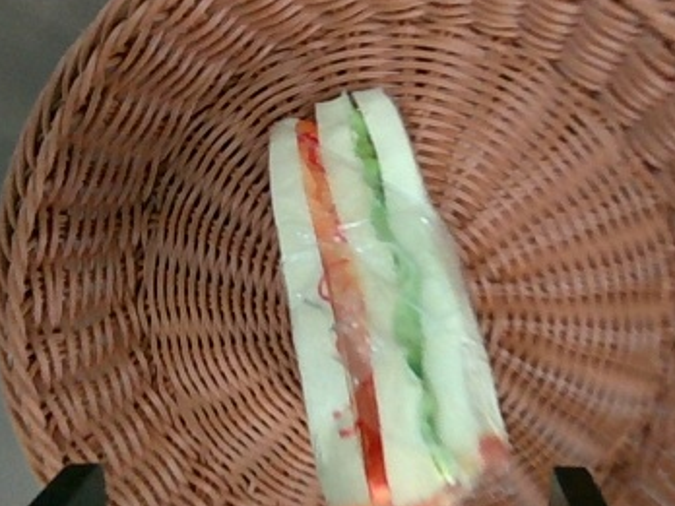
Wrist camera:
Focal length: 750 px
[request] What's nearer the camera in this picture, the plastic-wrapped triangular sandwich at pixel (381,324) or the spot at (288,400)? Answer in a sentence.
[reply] In the depth comparison of the plastic-wrapped triangular sandwich at pixel (381,324) and the spot at (288,400), the closer one is the plastic-wrapped triangular sandwich at pixel (381,324).
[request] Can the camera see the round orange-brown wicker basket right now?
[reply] yes
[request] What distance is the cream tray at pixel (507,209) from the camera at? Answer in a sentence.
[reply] The camera can't see the cream tray from here.
